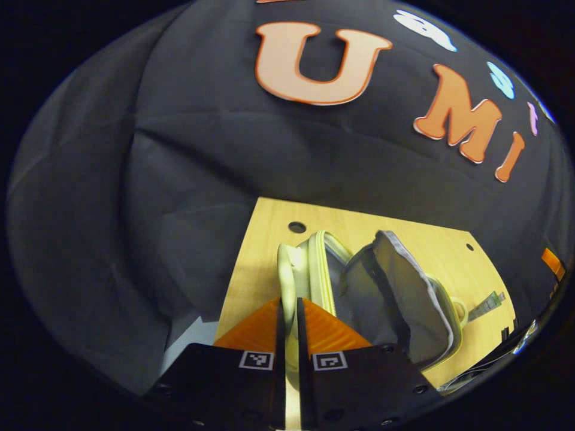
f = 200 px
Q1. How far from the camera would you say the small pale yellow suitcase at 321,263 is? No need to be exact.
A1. roughly 0.18 meters

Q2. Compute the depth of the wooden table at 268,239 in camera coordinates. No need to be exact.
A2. roughly 0.55 meters

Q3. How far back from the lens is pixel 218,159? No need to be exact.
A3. roughly 0.52 meters

